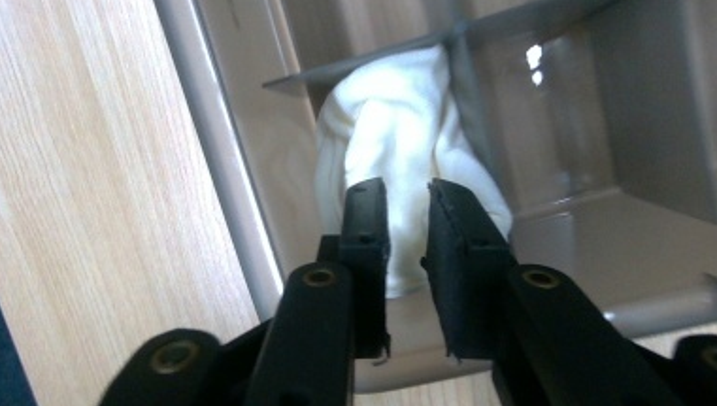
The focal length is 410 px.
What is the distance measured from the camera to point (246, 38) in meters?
0.124

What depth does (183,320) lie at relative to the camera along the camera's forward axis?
0.188 m

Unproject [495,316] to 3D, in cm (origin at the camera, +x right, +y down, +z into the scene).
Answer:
(2.6, 2.1, 7.7)

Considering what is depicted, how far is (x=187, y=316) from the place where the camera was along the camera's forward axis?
0.187m

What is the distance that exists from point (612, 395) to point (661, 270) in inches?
2.82

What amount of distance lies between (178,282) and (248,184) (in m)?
0.114

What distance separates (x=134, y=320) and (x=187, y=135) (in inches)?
3.53

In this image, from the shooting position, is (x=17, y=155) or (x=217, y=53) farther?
(x=17, y=155)

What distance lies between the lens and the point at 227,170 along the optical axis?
0.306ft

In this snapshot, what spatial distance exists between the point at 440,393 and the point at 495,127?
0.120 meters

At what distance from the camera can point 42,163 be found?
0.179m

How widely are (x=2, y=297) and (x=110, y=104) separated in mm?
106

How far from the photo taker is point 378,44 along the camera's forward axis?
0.160 m

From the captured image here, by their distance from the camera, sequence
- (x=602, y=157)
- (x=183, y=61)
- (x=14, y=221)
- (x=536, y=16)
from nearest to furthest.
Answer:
(x=183, y=61) → (x=536, y=16) → (x=602, y=157) → (x=14, y=221)

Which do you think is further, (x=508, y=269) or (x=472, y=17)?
(x=472, y=17)

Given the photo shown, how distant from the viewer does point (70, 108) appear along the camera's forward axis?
174 millimetres

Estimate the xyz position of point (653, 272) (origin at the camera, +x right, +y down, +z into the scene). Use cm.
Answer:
(7.6, 1.8, 10.4)

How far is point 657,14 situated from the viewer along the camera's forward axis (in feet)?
0.400

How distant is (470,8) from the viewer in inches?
6.12

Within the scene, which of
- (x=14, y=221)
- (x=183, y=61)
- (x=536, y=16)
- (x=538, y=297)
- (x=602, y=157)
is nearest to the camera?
(x=538, y=297)

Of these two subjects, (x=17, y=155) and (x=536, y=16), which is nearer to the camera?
(x=536, y=16)

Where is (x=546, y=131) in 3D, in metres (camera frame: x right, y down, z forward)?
(0.075, -0.029, 0.162)

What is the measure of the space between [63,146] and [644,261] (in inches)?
8.66
